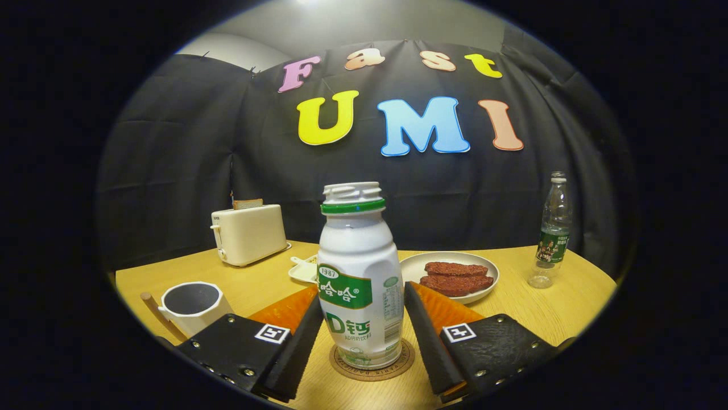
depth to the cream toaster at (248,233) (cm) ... 39.8
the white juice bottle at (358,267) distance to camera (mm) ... 90
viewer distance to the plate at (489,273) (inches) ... 10.8
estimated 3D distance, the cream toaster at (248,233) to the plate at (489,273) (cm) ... 54.1
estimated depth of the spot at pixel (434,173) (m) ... 0.604
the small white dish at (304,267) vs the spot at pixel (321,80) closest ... small white dish at (304,267)
